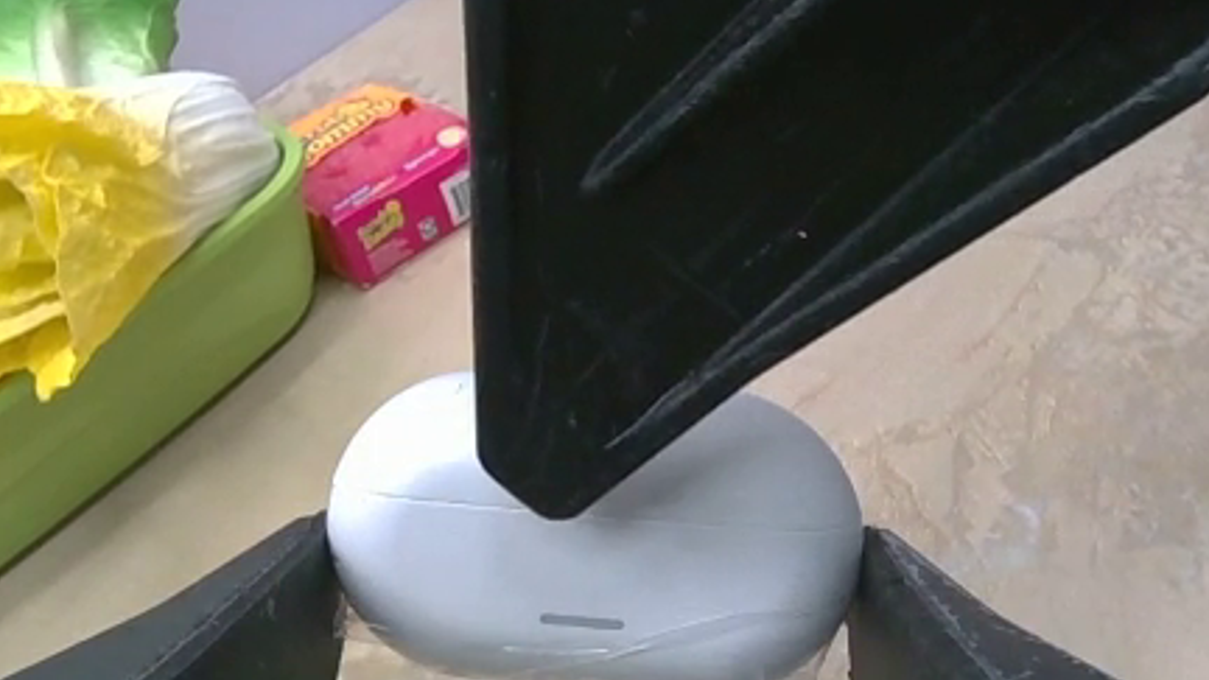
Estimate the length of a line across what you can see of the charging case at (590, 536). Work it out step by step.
Actual size ≈ 6.4 cm
Endpoints: (328, 518), (858, 555)
Size in the image = √((858 − 328)² + (555 − 518)²) = 531 px
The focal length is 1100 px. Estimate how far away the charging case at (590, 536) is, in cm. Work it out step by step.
Depth = focal length × actual size / size in the image = 1100 × 6.4 / 531 = 13.3 cm
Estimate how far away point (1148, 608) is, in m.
0.328
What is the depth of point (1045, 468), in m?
0.378
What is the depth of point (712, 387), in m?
0.106
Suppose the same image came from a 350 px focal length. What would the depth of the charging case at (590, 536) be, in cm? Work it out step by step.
Depth = focal length × actual size / size in the image = 350 × 6.4 / 531 = 4.2 cm
